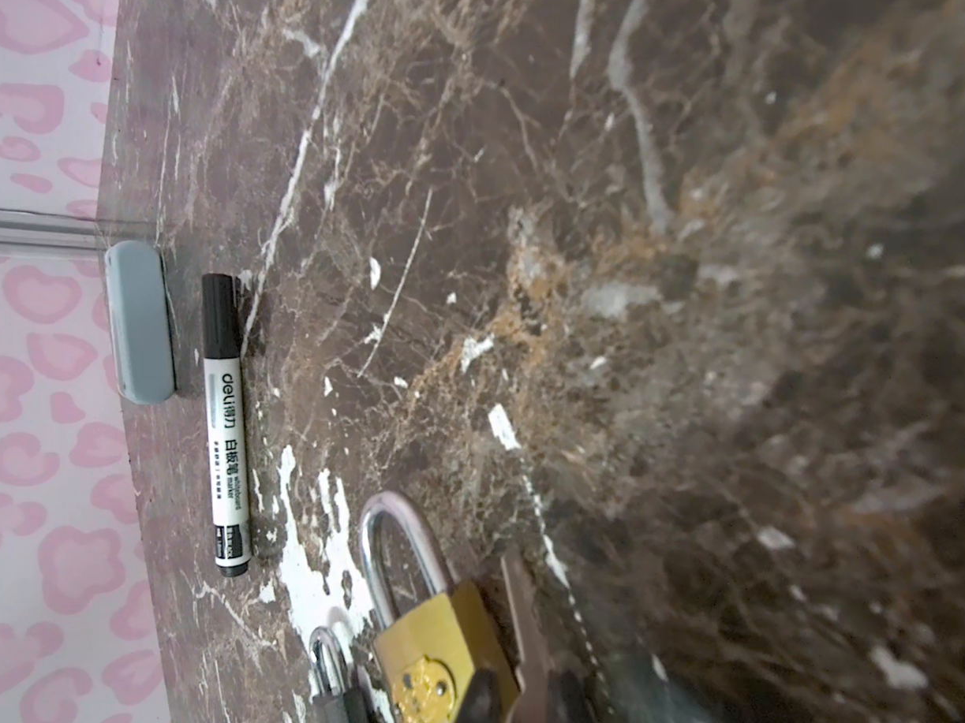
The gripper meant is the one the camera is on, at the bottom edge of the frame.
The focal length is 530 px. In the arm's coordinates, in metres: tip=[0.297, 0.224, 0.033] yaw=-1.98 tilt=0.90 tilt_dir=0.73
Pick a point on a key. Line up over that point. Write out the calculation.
Key: at (517, 602)
Where the gripper would land: (596, 646)
Gap right in the picture ~ -0.020 m
Gap up in the picture ~ 0.002 m
Picture right, in the arm's axes = (cos(yaw), sin(yaw)) = (cos(-1.98), sin(-1.98)) = (-0.398, -0.917)
Picture up, in the arm's axes = (-sin(yaw), cos(yaw)) = (0.917, -0.398)
Move = gap right * picture right + gap up * picture up = -0.020 * (-0.398, -0.917) + 0.002 * (0.917, -0.398) = (0.010, 0.018) m
New position = tip + move = (0.297, 0.224) + (0.010, 0.018) = (0.307, 0.242) m
Distance to move = sqrt(0.010**2 + 0.018**2) = 0.021 m
Lined up already (within 0.02 m)? 0.021 >= 0.02, so no
